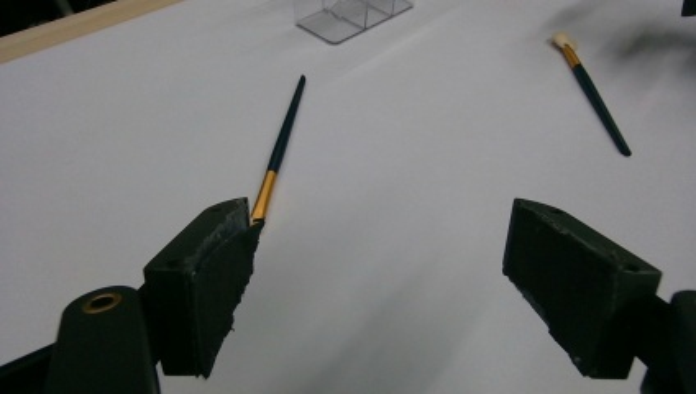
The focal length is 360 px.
The spot at pixel (660,352) is it farther from camera than the spot at pixel (345,87)? Write 1 for yes and 0 for no.
Answer: 0
Compute the depth of the spot at pixel (483,309) in camera coordinates.
Answer: 19cm
How far into the scene is the spot at pixel (394,96), counting from the camera?
Answer: 29cm
Please compare the spot at pixel (649,92) and the spot at pixel (368,248) and say which is nearer to the camera.
Answer: The spot at pixel (368,248)
